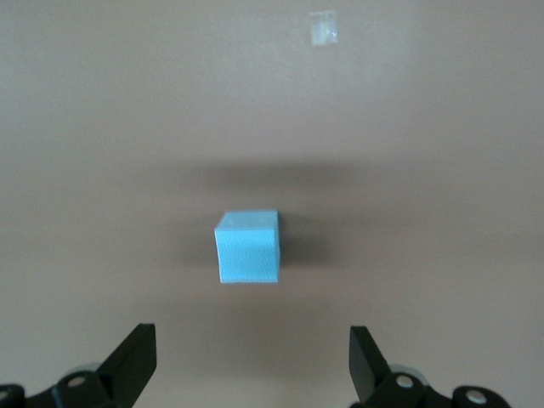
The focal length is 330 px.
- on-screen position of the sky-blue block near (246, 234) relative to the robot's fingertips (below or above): above
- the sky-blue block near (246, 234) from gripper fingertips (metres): 0.136
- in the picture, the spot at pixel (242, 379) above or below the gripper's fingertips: below
